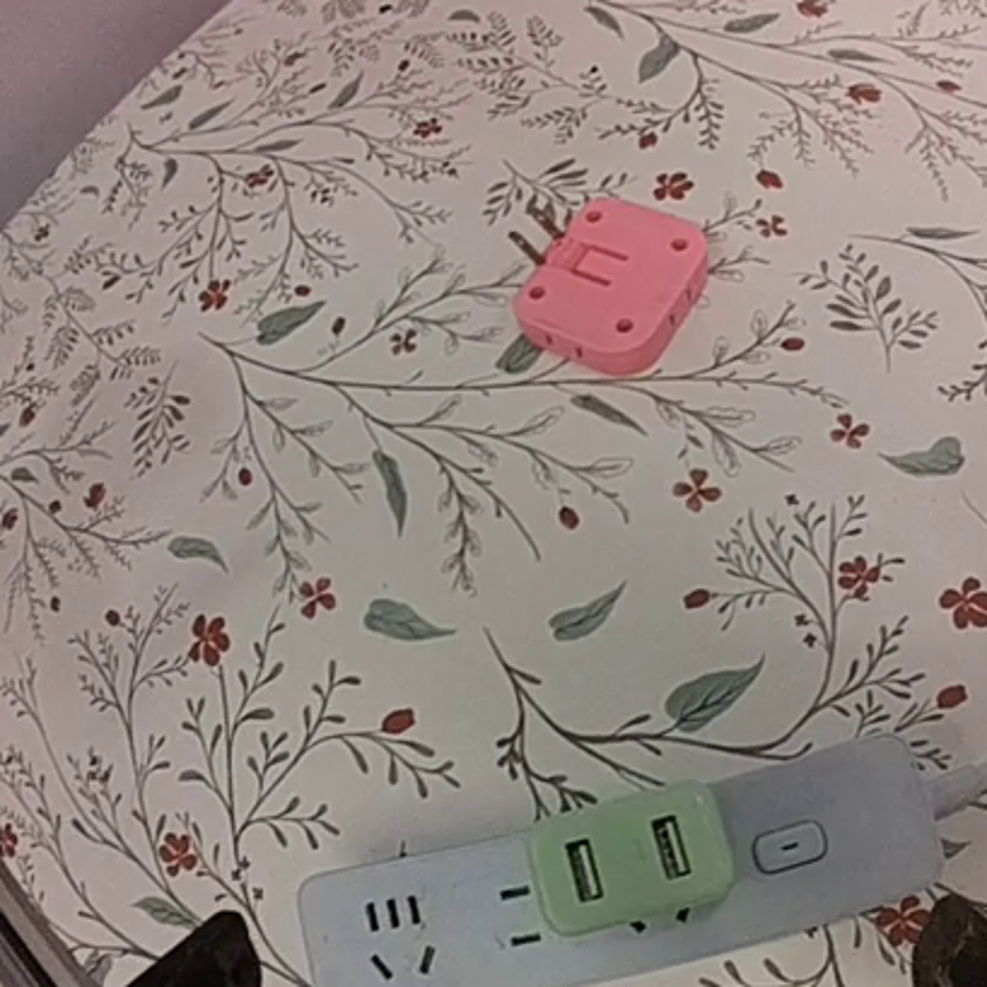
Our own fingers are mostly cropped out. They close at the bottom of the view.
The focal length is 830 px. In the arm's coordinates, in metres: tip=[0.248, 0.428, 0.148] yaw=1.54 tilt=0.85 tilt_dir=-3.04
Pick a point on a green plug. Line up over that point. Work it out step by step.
Green plug: pixel (645, 855)
Going straight down, the gripper lands at: (632, 928)
Error right in the picture ~ 0.004 m
Error up in the picture ~ 0.015 m
Picture right, in the arm's axes = (cos(yaw), sin(yaw)) = (cos(1.54), sin(1.54)) = (0.031, 1.000)
Picture up, in the arm's axes = (-sin(yaw), cos(yaw)) = (-1.000, 0.031)
Move = error right * picture right + error up * picture up = 0.004 * (0.031, 1.000) + 0.015 * (-1.000, 0.031) = (-0.015, 0.004) m
New position = tip + move = (0.248, 0.428) + (-0.015, 0.004) = (0.233, 0.432) m
Distance to move = sqrt((-0.015)**2 + 0.004**2) = 0.016 m
Lined up already (within 0.02 m)? 0.016 < 0.02, so yes
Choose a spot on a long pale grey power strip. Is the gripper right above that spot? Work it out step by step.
Long pale grey power strip: pixel (831, 831)
Going straight down, the gripper lands at: (632, 928)
Error right in the picture ~ 0.046 m
Error up in the picture ~ 0.019 m
Picture right, in the arm's axes = (cos(yaw), sin(yaw)) = (cos(1.54), sin(1.54)) = (0.031, 1.000)
Picture up, in the arm's axes = (-sin(yaw), cos(yaw)) = (-1.000, 0.031)
Move = error right * picture right + error up * picture up = 0.046 * (0.031, 1.000) + 0.019 * (-1.000, 0.031) = (-0.018, 0.047) m
New position = tip + move = (0.248, 0.428) + (-0.018, 0.047) = (0.230, 0.475) m
Distance to move = sqrt((-0.018)**2 + 0.047**2) = 0.050 m
Lined up (within 0.02 m)? 0.050 >= 0.02, so no
